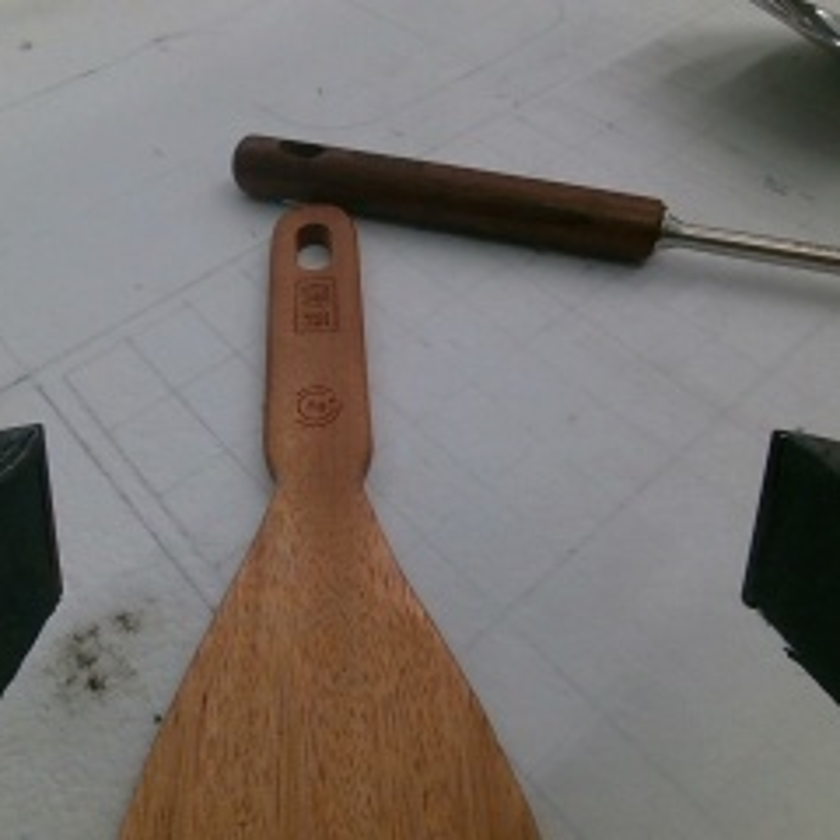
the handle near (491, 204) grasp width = 1.7 centimeters
